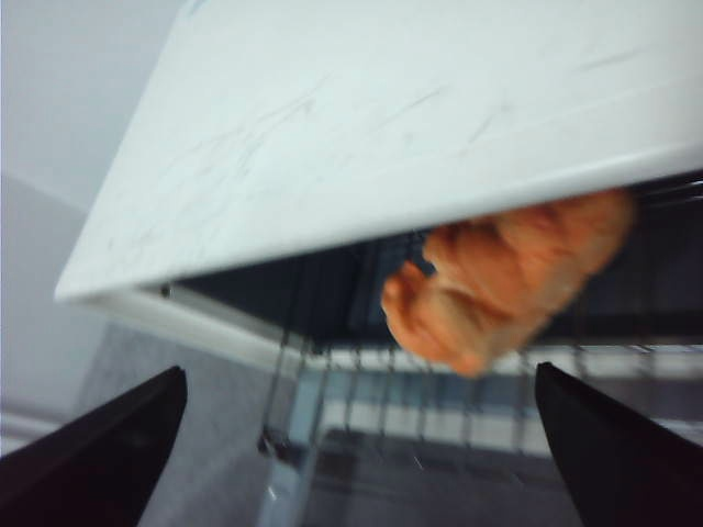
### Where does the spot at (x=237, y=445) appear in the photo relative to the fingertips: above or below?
below

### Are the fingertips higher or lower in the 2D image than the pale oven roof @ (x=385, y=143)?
lower

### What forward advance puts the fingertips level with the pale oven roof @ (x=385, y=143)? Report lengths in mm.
approximately 8 millimetres

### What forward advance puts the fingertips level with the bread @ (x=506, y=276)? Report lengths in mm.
approximately 54 millimetres

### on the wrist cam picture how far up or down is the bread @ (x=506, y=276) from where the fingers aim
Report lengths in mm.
up 5 millimetres

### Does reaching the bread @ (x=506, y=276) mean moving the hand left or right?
right

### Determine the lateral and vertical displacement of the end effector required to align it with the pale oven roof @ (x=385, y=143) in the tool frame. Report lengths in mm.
right 5 millimetres, up 57 millimetres

